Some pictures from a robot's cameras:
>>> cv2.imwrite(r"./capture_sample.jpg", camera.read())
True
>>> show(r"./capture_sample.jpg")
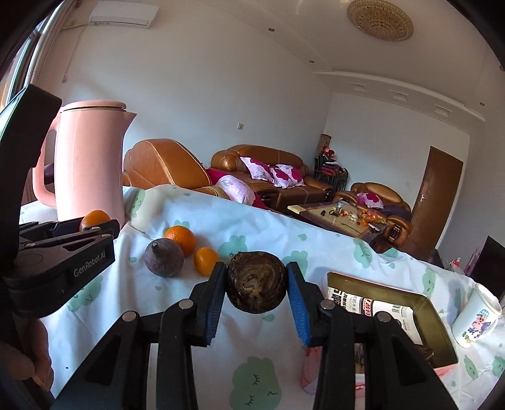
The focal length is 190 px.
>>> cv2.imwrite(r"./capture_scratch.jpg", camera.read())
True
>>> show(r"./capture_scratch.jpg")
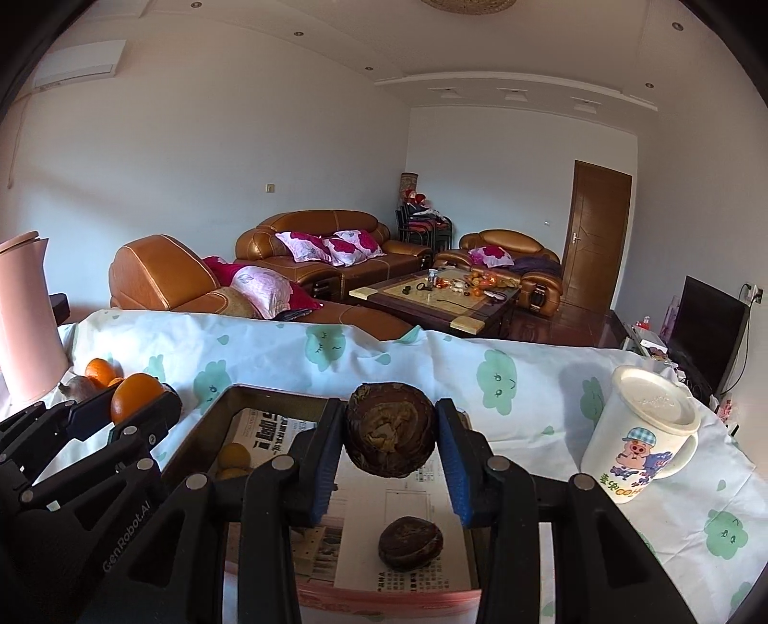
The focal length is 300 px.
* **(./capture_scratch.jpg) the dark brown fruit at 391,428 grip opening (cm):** 3.3
